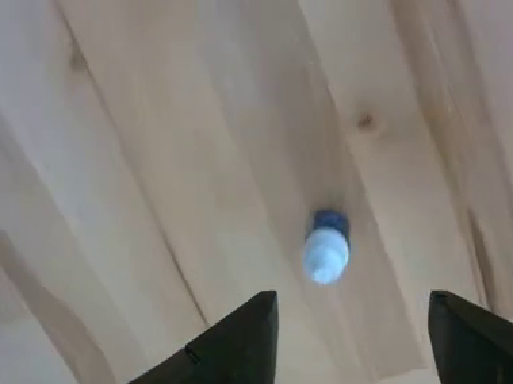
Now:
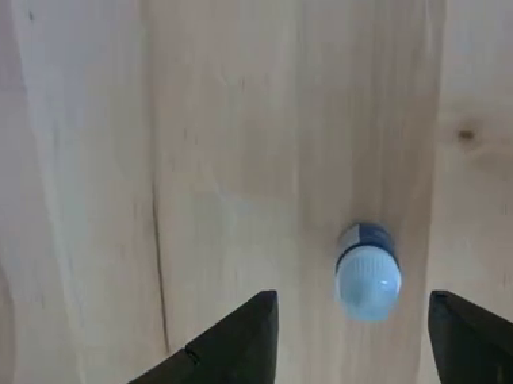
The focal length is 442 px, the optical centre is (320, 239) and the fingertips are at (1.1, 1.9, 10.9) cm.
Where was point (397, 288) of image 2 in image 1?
[349, 252]
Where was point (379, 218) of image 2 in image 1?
[327, 201]
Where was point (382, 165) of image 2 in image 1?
[314, 163]
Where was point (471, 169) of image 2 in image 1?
[380, 146]
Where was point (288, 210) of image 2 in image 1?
[258, 212]
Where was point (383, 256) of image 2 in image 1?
[333, 232]
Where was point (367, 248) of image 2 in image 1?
[321, 228]
